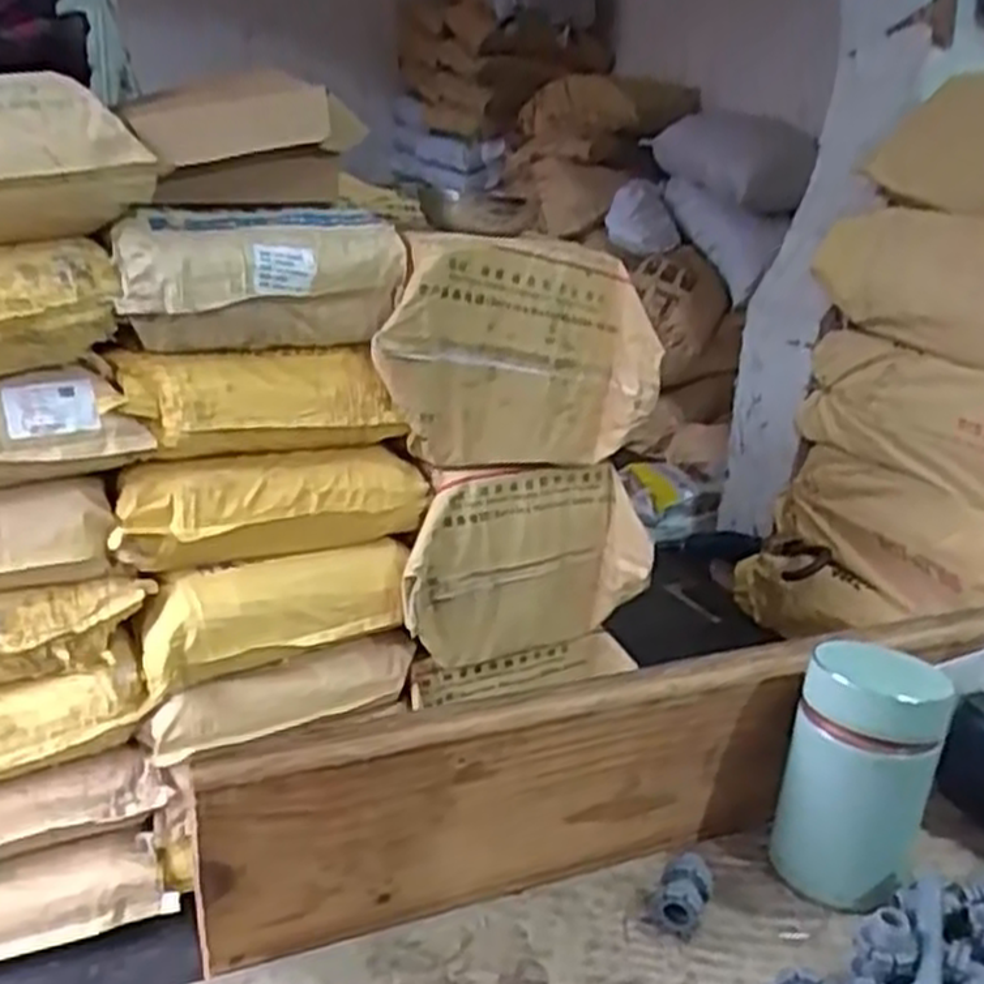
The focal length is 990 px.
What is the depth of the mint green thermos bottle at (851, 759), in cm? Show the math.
Edges: (894, 649), (821, 904)
Actual size ≈ 13.0 cm
Apparent size = sqrt((894 - 821)^2 + (904 - 649)^2) = 265 px
Depth = focal length * actual size / apparent size = 990 * 13.0 / 265 = 48.6 cm
